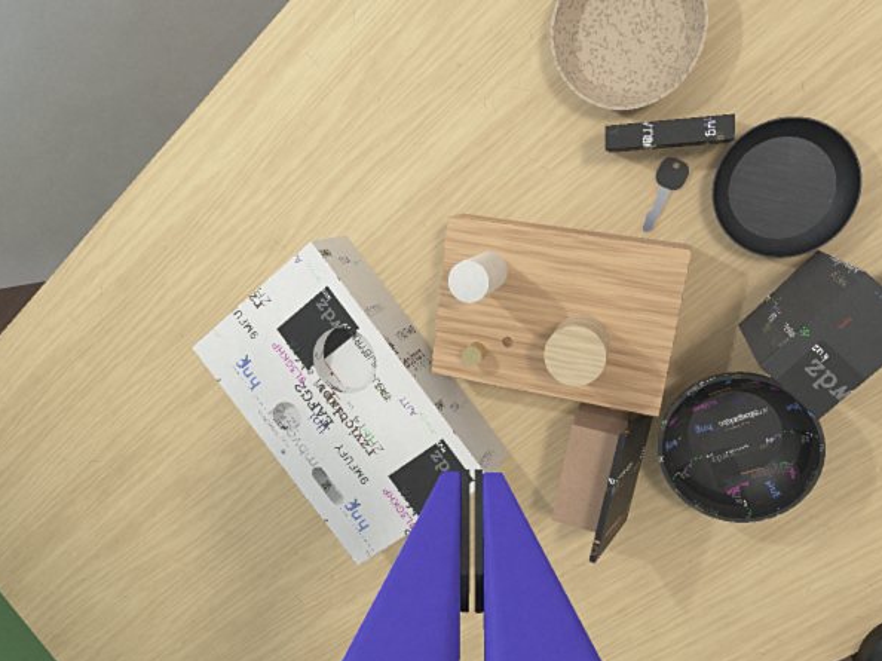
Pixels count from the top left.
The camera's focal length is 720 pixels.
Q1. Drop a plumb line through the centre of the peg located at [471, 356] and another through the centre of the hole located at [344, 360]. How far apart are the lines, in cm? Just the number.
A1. 9.8

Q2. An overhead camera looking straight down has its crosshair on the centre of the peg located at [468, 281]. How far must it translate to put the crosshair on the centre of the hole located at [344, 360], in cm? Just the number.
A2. 12.6

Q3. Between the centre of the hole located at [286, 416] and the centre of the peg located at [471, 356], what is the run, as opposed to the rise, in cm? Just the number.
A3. 15.9

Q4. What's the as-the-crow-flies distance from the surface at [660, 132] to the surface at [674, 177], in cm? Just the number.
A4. 5.2

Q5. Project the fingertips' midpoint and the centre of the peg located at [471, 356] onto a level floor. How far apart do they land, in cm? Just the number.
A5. 11.7

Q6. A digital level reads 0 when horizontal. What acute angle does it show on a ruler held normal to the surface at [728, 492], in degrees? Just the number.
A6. 40

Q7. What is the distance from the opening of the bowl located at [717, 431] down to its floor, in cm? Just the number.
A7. 3.4

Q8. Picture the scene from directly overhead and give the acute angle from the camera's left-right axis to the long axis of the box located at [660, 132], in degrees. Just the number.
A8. 4

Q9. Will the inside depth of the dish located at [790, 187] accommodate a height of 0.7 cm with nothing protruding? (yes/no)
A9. yes

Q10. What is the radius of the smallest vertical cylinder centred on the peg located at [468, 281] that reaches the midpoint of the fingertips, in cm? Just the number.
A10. 8.6

